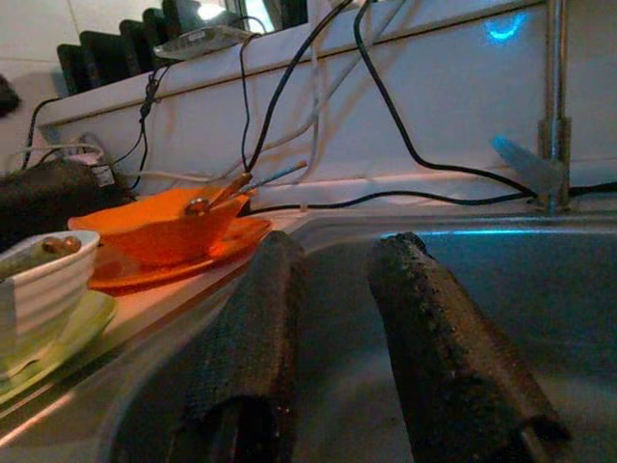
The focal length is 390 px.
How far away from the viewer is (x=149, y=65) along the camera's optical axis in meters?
0.716

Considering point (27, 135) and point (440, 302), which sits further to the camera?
point (27, 135)

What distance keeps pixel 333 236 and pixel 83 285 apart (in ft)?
0.845

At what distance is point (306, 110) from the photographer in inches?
20.66

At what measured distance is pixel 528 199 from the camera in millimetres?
414

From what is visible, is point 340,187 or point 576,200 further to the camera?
point 340,187

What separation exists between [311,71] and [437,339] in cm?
48.2

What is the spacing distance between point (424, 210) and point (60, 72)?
0.848 meters

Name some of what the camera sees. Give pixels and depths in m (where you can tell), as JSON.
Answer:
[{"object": "orange plate", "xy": [203, 252], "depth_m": 0.430}, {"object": "spoon", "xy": [198, 204], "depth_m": 0.378}, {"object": "orange bowl", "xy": [165, 227]}]

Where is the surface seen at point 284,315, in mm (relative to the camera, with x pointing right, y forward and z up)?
(-4, 69, -16)

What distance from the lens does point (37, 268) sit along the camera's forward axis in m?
0.222

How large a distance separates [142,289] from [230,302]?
0.344 meters

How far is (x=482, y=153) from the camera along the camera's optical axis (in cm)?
44.3

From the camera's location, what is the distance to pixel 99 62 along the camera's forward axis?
0.741m

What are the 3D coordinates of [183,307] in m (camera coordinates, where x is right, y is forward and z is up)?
(-0.106, 0.324, -0.067)

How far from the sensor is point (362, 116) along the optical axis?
498mm

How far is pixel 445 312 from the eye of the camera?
6.6 cm

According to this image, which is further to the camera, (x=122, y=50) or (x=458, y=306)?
(x=122, y=50)
